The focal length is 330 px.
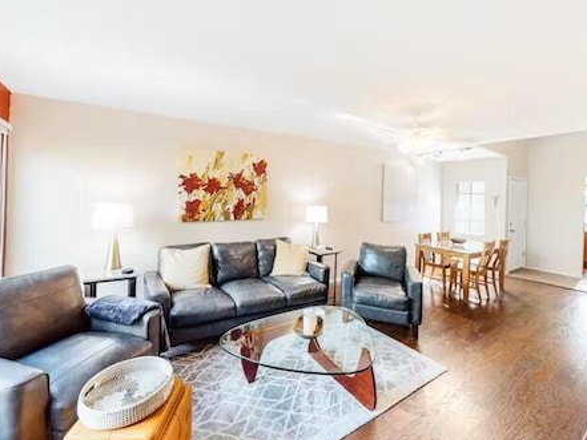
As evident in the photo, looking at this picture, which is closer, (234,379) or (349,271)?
(234,379)

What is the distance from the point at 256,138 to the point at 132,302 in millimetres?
2612

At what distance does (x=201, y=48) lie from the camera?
2077 millimetres

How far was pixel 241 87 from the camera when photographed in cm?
276

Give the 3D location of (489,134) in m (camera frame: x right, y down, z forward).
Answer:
(2.59, -1.13, 3.97)

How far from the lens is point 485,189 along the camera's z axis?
6172mm

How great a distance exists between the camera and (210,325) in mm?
3207

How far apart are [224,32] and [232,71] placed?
1.90 ft

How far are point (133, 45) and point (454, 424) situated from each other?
10.3 ft

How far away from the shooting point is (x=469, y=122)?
3.44 meters

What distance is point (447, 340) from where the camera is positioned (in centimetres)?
326

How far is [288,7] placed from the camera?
1.53m

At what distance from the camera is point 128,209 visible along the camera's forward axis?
3463 mm

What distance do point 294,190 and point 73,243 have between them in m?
2.61

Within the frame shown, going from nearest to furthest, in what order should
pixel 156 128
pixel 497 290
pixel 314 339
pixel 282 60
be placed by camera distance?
pixel 282 60, pixel 314 339, pixel 156 128, pixel 497 290

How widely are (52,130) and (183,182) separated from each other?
1254 millimetres

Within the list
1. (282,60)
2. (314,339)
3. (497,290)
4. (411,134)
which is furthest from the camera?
(497,290)

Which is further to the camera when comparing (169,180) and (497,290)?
(497,290)

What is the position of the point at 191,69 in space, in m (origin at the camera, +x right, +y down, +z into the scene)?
(-0.73, -1.11, 2.46)

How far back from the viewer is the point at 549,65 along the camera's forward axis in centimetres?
190

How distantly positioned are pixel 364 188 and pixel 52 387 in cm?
461

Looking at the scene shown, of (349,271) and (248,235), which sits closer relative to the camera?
(349,271)

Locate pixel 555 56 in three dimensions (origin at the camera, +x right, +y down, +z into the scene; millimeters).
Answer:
(1618, -1010, 1769)
